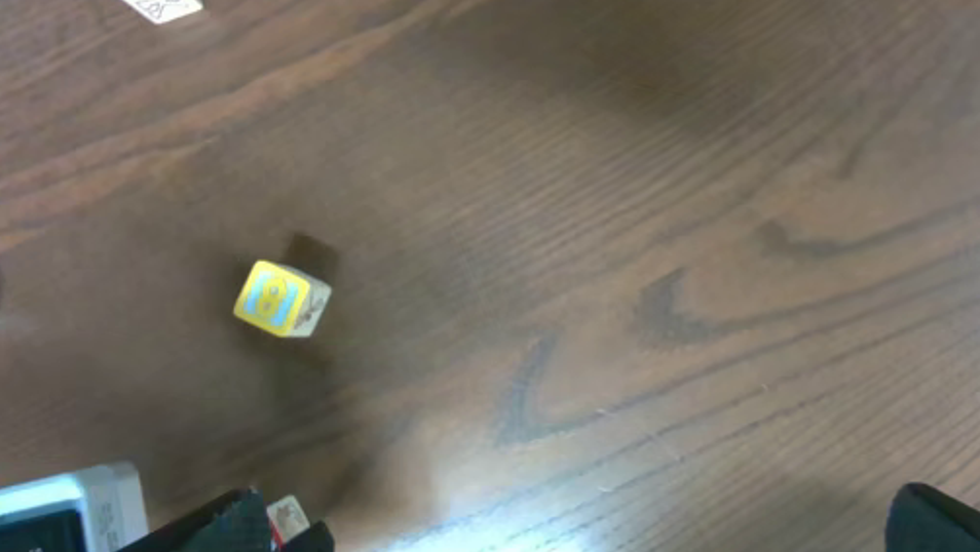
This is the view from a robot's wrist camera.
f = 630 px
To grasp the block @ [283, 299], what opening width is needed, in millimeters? Around 38 mm, I'd say.
